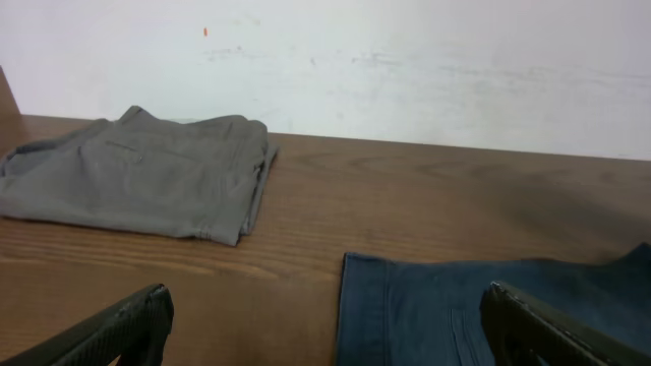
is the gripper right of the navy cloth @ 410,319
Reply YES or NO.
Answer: NO
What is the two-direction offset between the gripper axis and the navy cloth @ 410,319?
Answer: Go 7.3 centimeters to the right and 16.0 centimeters down.
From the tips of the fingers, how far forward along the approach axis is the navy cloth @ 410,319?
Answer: 13.5 centimeters or so.
